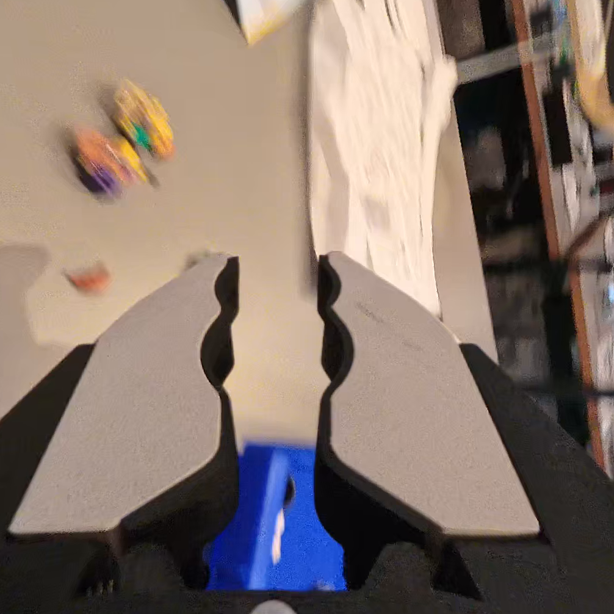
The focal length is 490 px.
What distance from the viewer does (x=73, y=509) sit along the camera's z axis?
65 mm

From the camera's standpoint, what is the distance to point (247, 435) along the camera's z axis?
32.0 cm

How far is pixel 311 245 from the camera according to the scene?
0.380 m

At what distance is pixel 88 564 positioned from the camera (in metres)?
0.060

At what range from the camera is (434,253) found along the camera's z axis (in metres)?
0.550

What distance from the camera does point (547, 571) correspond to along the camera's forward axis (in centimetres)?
6.1

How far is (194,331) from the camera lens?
97 mm

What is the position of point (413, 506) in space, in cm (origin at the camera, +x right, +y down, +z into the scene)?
(1.4, 2.6, 6.7)

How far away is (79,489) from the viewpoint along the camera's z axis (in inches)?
2.64

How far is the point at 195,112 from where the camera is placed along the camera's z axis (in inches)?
11.62
